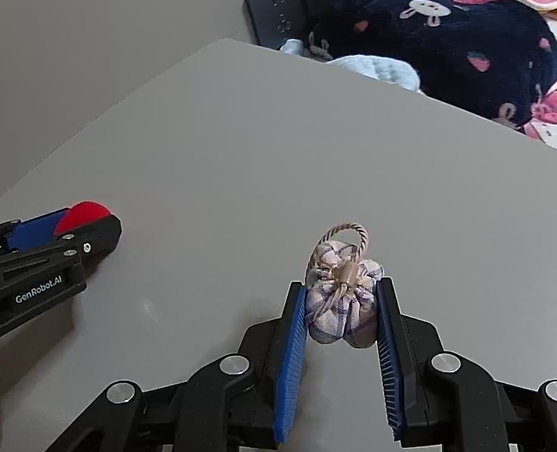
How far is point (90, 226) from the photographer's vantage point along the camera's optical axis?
20.3 centimetres

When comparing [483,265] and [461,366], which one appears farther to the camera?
[483,265]

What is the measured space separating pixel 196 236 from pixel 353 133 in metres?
0.12

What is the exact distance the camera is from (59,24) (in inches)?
11.45

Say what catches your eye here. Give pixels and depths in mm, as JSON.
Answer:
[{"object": "red heart", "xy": [87, 212], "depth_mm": 227}, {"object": "pale checked drawstring pouch", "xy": [344, 308], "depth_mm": 110}, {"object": "table", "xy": [464, 204], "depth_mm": 179}]

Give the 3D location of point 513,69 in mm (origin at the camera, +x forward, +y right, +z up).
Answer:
(279, 216, 146)

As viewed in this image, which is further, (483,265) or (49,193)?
(49,193)

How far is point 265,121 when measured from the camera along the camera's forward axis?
274 millimetres

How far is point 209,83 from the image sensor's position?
34.3cm

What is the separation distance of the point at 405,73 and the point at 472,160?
15.7cm

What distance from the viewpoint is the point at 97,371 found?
0.18 m

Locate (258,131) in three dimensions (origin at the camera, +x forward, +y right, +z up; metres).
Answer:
(0.269, -0.016, 0.069)

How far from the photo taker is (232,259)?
201 mm

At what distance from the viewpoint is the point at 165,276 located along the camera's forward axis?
0.677ft

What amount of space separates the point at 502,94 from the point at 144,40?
1.221 feet

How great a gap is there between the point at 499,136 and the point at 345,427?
19.0 cm

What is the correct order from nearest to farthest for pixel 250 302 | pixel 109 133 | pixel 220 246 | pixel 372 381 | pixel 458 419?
pixel 458 419, pixel 372 381, pixel 250 302, pixel 220 246, pixel 109 133

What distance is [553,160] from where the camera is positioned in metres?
0.18
